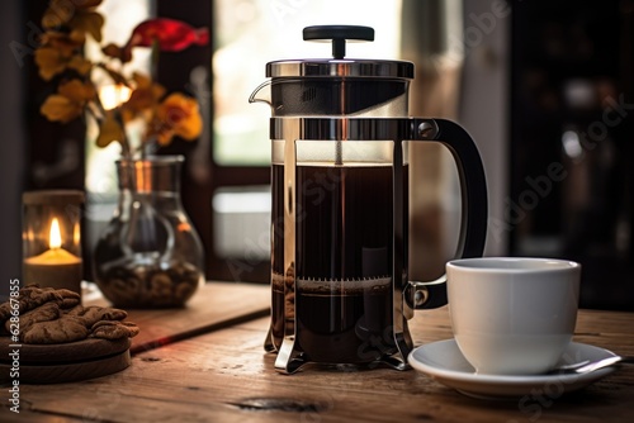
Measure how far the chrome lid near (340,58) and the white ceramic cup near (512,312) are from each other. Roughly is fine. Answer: approx 245 millimeters
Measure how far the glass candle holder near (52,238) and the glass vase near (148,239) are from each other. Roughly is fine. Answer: approx 98 millimeters
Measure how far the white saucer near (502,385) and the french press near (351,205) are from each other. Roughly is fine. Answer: approx 199 millimeters
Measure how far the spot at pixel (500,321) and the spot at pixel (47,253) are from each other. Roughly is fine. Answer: approx 498 millimeters
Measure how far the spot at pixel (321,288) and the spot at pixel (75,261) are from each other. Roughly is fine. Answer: approx 315 millimeters
